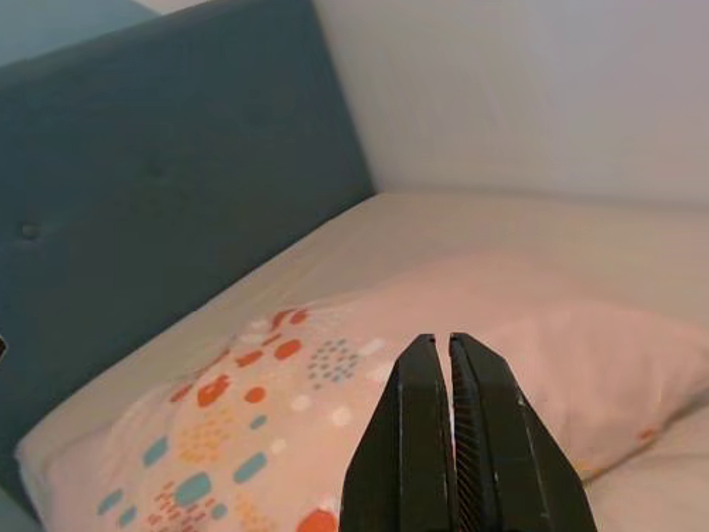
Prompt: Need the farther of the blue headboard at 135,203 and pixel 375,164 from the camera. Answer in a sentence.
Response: Pixel 375,164 is deeper.

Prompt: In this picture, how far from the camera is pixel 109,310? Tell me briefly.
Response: Depth: 0.930 m.

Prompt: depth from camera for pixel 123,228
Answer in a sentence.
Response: I'd estimate 0.930 m.

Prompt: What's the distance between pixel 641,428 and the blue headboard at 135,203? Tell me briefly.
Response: Approximately 0.788 m.

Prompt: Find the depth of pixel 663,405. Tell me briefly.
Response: 0.490 m from the camera.

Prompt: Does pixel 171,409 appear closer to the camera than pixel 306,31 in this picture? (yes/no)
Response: yes

